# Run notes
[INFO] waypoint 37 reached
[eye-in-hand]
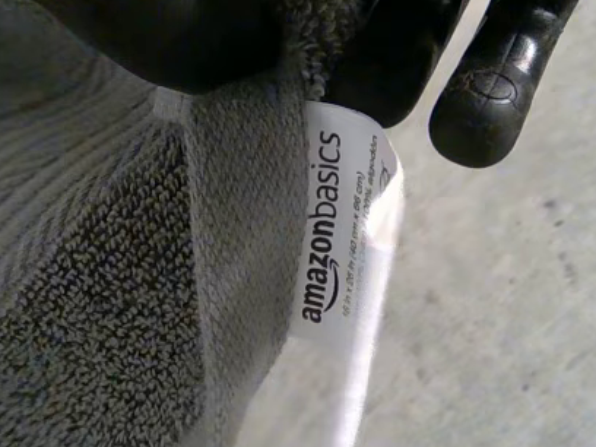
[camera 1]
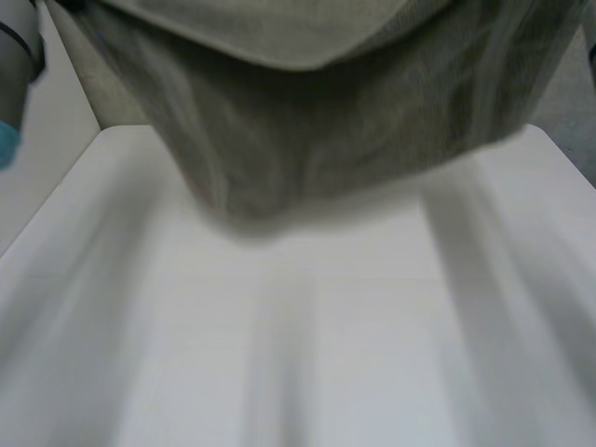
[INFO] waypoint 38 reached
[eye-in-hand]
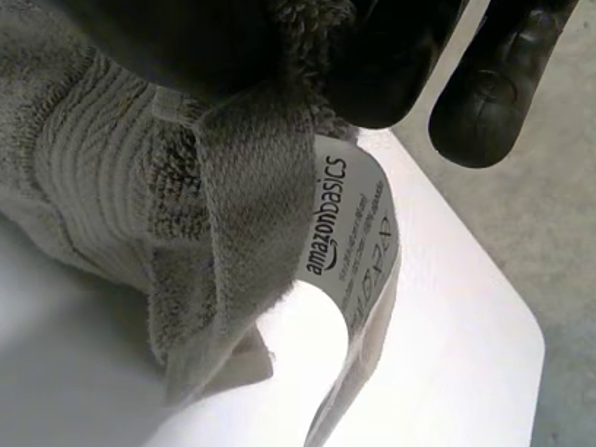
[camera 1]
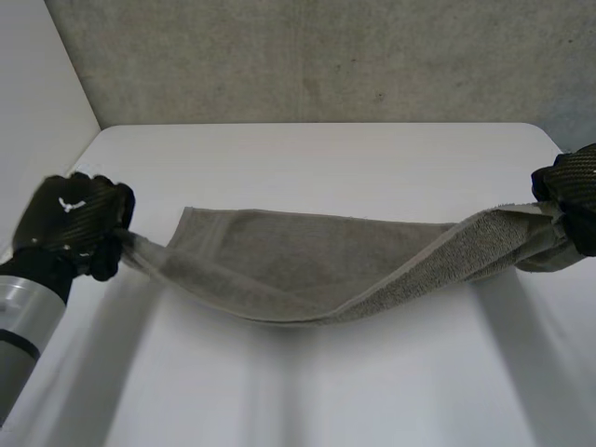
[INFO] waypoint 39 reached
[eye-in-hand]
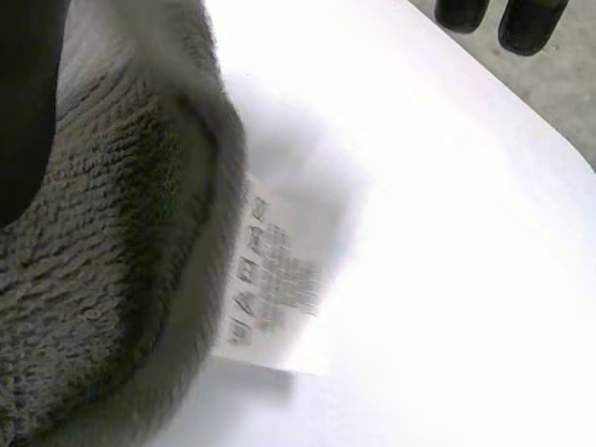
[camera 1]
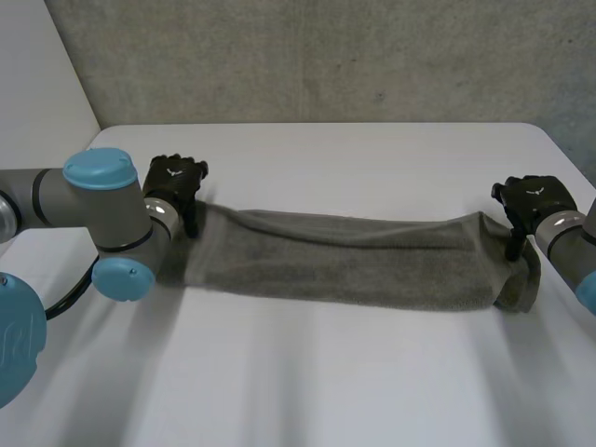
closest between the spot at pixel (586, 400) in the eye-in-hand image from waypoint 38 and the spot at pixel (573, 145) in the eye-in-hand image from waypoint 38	the spot at pixel (573, 145) in the eye-in-hand image from waypoint 38
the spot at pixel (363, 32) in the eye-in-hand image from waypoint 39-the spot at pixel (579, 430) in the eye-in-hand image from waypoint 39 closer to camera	the spot at pixel (579, 430) in the eye-in-hand image from waypoint 39
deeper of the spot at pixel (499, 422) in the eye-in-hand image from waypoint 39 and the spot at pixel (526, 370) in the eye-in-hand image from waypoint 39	the spot at pixel (526, 370) in the eye-in-hand image from waypoint 39
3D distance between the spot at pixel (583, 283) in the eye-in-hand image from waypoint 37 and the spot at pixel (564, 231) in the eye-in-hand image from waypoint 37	5.8 cm
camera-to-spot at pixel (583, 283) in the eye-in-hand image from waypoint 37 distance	62.2 cm
